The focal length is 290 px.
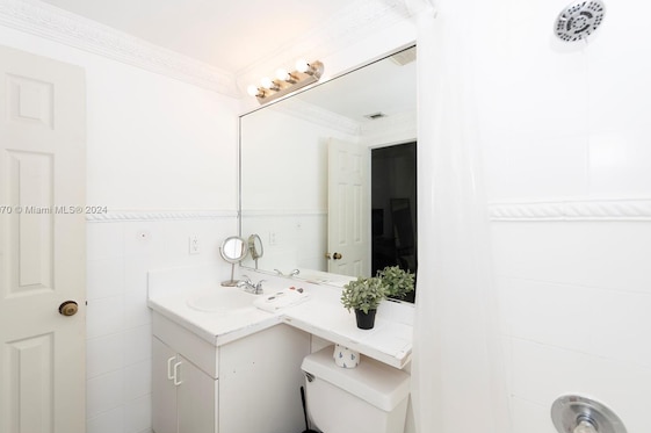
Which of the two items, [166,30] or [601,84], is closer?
[601,84]

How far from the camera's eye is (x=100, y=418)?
148cm

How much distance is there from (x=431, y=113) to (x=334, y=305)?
3.19 feet

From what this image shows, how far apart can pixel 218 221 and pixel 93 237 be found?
2.13 ft

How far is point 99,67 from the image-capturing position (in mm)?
1467

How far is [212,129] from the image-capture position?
188cm

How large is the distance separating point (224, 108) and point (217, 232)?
822 millimetres

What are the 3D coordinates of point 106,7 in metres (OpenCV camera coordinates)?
(-0.99, -0.95, 1.32)

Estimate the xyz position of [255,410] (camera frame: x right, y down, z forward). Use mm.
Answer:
(-308, 855, 1323)

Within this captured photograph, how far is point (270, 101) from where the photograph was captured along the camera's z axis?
1.77 metres

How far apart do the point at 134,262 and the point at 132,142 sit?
25.3 inches

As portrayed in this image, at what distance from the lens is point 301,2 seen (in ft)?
4.22

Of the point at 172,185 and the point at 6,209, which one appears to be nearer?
the point at 6,209

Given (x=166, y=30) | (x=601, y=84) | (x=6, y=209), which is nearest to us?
(x=601, y=84)

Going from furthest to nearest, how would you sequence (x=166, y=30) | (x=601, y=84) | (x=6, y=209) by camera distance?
(x=166, y=30), (x=6, y=209), (x=601, y=84)

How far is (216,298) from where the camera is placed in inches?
68.1

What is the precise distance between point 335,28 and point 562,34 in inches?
36.6

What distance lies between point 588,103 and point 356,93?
0.90m

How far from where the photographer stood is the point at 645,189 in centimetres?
73

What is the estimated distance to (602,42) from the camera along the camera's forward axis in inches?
30.3

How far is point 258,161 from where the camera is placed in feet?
6.37

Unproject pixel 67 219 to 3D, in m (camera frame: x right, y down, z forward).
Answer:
(-1.13, 0.01, 1.30)

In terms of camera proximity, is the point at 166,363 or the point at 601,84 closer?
the point at 601,84
